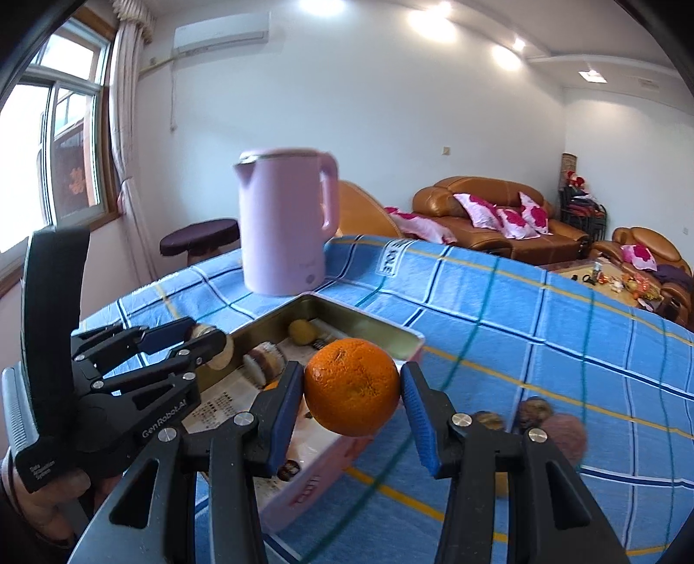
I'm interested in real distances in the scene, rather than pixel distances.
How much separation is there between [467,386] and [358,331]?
124 mm

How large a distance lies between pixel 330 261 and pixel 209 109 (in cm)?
203.8

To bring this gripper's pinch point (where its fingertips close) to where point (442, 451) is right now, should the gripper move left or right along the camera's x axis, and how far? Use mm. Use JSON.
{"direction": "right", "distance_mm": 25}

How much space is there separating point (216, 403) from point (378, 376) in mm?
181

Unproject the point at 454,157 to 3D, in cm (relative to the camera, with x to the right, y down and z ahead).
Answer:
(106.2, -143.4, 228.3)

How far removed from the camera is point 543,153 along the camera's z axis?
252.6cm

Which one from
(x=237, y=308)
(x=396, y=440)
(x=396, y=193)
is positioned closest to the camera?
(x=396, y=440)

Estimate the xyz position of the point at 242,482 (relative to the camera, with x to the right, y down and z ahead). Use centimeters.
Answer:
(-2.6, 4.5, 5.0)

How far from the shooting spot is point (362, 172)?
83.74 inches

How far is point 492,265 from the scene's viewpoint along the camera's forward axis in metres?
0.330

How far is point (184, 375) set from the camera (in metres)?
0.118

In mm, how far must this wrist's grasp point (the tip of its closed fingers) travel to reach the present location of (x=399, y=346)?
123

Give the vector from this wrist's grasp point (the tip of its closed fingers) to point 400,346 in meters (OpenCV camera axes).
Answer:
(0.046, 0.008, 0.113)

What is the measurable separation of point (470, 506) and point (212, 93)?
7.975 ft

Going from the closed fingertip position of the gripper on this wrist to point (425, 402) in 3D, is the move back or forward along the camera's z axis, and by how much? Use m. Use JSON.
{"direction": "back", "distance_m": 0.044}

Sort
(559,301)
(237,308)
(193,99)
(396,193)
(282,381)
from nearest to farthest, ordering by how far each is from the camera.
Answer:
(282,381) → (559,301) → (237,308) → (193,99) → (396,193)

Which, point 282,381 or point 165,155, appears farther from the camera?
point 165,155

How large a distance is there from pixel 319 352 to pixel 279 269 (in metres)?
0.275

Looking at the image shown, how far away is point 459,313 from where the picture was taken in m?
0.325

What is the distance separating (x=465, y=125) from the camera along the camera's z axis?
84.37 inches

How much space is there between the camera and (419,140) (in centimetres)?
211.7

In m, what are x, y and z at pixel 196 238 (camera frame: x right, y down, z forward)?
(-0.974, -0.384, 1.459)

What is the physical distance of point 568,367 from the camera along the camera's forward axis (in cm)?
22.3

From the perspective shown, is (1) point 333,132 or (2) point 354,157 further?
(2) point 354,157

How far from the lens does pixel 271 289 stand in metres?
0.383

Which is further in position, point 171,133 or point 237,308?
point 171,133

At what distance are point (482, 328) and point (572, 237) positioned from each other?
3073 mm
